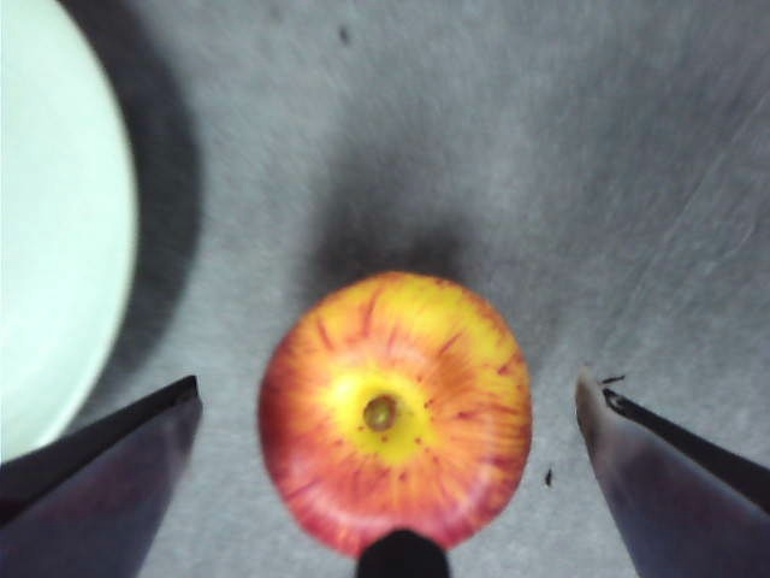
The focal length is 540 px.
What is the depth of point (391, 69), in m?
0.186
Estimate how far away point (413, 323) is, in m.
0.123
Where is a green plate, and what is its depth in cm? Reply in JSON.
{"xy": [54, 265], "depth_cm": 18.1}
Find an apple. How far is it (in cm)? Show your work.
Pixel: (395, 411)
Edge pixels: (259, 424), (530, 399)
Size in pixels = √((530 − 259)² + (424 − 399)²) = 272 px
True size ≈ 6.4 cm
Depth = focal length × true size ÷ size in pixels = 540 × 6.4 ÷ 272 = 12.7 cm
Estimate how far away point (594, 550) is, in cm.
18.5
